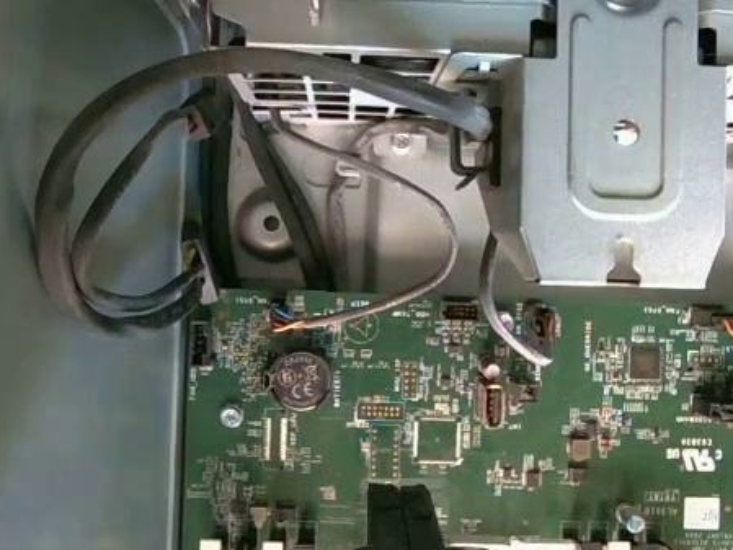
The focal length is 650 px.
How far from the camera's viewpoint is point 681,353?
0.234 metres

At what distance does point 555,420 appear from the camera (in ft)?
0.765

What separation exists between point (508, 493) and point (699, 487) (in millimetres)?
70

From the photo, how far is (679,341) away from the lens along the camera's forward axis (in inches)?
9.21

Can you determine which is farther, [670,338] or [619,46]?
[670,338]

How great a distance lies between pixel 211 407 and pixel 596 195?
149mm

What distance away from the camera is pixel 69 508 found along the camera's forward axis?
0.139 meters

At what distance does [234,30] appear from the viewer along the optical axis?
0.152 m

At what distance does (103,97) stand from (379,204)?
5.57 inches

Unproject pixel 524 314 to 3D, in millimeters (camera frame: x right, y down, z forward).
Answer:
(56, 14, 231)

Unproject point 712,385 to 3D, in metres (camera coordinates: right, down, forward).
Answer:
(0.125, 0.040, 0.235)

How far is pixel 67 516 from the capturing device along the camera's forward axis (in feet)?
0.455

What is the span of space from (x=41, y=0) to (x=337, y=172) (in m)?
0.131

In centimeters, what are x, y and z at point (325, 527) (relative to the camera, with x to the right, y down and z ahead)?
(-1.4, 8.9, 23.1)

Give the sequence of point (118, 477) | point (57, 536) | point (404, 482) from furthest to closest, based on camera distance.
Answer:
point (404, 482)
point (118, 477)
point (57, 536)

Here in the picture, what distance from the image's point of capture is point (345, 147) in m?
0.242

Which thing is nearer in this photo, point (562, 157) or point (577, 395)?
point (562, 157)

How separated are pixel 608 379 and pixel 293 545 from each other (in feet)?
0.411

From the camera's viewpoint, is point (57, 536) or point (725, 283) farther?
point (725, 283)

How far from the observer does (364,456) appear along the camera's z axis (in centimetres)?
23.1

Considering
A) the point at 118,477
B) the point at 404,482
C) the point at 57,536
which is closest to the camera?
the point at 57,536

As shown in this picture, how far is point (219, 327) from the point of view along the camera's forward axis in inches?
8.98

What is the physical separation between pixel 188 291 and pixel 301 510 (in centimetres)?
9.5
